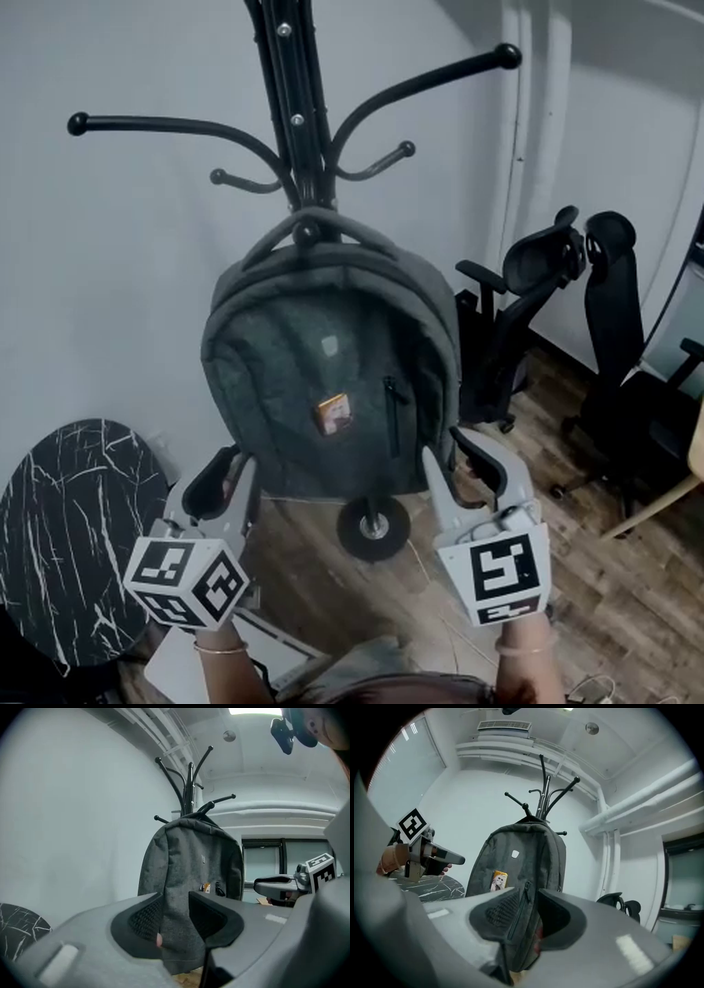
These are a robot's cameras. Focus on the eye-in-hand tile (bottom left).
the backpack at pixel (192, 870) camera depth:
8.1 inches
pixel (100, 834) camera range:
23.7 inches
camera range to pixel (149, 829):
43.2 inches
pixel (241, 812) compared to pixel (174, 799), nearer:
pixel (241, 812)
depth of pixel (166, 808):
55.6 inches
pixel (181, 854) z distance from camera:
7.8 inches
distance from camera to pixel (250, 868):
56.2 inches
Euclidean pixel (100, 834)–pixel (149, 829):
23.0 inches
